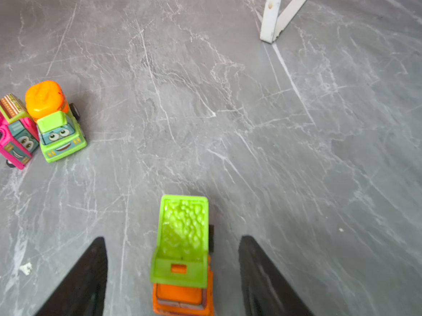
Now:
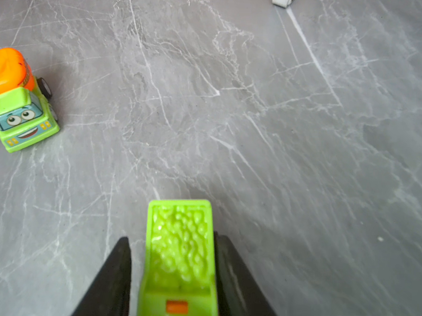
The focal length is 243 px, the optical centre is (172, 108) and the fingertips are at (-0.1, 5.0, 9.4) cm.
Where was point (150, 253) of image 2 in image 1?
[161, 233]
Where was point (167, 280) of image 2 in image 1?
[173, 252]
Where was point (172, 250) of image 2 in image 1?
[177, 231]
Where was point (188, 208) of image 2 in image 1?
[191, 202]
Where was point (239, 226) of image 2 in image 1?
[229, 220]
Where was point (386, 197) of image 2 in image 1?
[347, 197]
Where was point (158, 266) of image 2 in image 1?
[166, 242]
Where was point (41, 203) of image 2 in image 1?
[73, 202]
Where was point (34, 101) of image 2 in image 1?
[69, 122]
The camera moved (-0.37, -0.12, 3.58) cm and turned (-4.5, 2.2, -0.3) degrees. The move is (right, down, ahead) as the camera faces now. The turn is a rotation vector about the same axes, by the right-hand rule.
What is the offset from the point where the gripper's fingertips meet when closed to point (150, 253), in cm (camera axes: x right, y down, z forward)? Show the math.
In image 1: (161, 233)
Lens distortion: small
With the camera's turn undone = (161, 233) rotated by (4.5, -2.2, 0.3) degrees = (152, 210)
Parallax in y = 210 − 253 = -43 px
Pixels from centre = 210 − 108 = 102 px
Depth = (focal length × move down − pixels from centre × move ahead) / parallax = (243 × (-0.12) − 102 × 3.58) / (-43) = (-29.16 − 365.16) / (-43) = -394.32 / (-43) = 9.2 cm
Right of the camera ≈ -0.8 cm
Down from the camera ≈ 5.1 cm
Offset = (right, down, depth) − fingertips = (-0.8, 5.1, 9.2) − (-0.1, 5.0, 9.4) = (-0.7, 0.1, -0.2) cm
Is that point where the fingertips would close? yes
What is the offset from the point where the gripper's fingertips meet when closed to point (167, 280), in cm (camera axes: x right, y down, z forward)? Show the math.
In image 1: (173, 252)
Lens distortion: small
With the camera's turn undone = (173, 252) rotated by (4.5, -2.2, 0.3) degrees = (163, 227)
Parallax in y = 227 − 280 = -53 px
Pixels from centre = 227 − 108 = 119 px
Depth = (focal length × move down − pixels from centre × move ahead) / parallax = (243 × (-0.12) − 119 × 3.58) / (-53) = (-29.16 − 426.02) / (-53) = -455.18 / (-53) = 8.6 cm
Right of the camera ≈ -0.2 cm
Down from the camera ≈ 5.7 cm
Offset = (right, down, depth) − fingertips = (-0.2, 5.7, 8.6) − (-0.1, 5.0, 9.4) = (-0.1, 0.7, -0.8) cm
Is that point where the fingertips would close? yes
